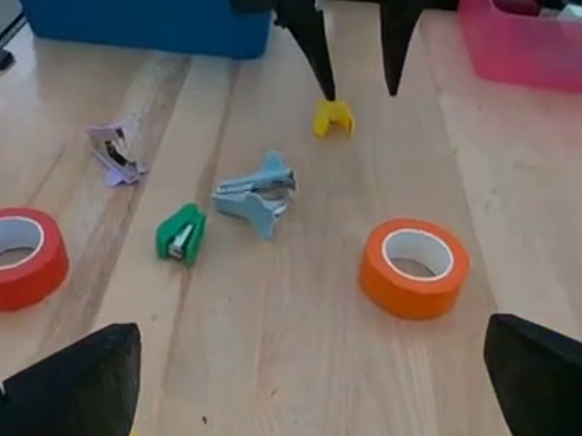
Q: How wide must the gripper open to fit around the orange tape located at (416,297)?
A: 5.8 centimetres
